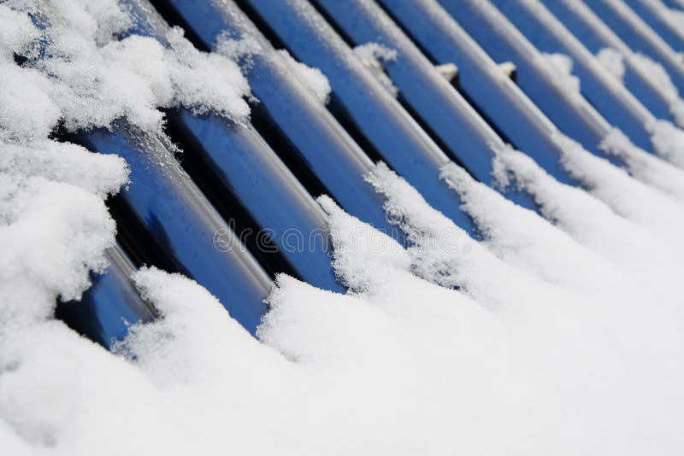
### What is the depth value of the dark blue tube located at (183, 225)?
59.8 cm

